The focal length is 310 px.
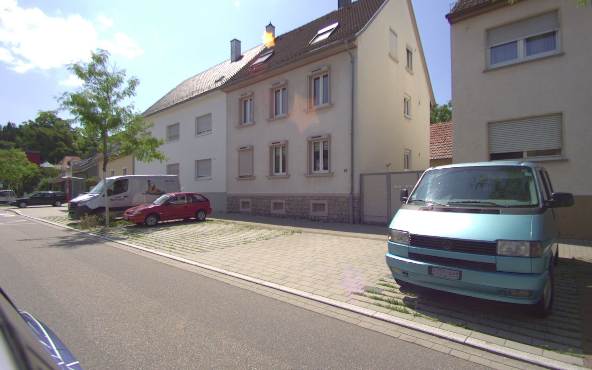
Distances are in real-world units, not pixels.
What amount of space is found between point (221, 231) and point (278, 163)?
5713 millimetres

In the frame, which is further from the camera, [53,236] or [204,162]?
[204,162]

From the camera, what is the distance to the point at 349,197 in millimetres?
12612

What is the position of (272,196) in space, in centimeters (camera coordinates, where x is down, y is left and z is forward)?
(61, 99, 1566)

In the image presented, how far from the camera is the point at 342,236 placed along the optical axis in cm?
984

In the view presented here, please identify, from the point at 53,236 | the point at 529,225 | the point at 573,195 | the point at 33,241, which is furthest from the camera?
the point at 53,236

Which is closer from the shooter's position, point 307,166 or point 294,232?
point 294,232

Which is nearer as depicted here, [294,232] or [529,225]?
[529,225]

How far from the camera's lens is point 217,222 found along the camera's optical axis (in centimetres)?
1470

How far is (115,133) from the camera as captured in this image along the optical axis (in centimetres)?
1302

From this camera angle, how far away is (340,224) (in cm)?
1280

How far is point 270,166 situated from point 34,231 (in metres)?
10.5

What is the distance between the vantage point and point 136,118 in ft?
48.0

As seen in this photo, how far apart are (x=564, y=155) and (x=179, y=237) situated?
11.8 meters

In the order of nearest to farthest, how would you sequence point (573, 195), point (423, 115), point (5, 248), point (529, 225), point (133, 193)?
point (529, 225)
point (573, 195)
point (5, 248)
point (133, 193)
point (423, 115)

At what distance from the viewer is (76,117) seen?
1295cm

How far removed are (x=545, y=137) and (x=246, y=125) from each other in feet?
43.3

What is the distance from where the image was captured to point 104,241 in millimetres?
9855

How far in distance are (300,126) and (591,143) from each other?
9.98 metres

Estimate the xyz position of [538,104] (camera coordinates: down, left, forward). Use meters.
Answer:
(-2.17, -7.01, 8.71)

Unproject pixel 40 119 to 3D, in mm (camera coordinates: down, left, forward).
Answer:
(-2518, 10039, 12287)

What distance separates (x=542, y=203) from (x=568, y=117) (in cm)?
675

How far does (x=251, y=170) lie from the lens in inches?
660
